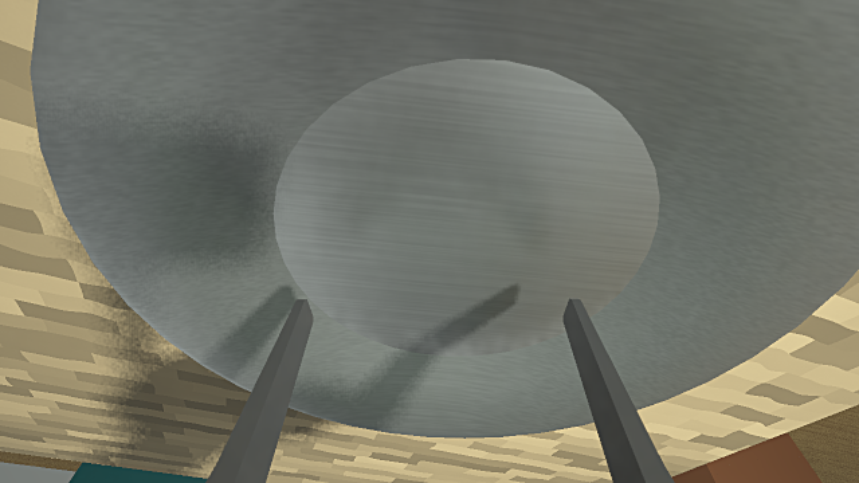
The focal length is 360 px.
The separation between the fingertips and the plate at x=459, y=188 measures 4.1 cm.
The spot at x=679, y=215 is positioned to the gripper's right.
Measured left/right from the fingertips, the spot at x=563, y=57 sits 2.9 cm to the right.
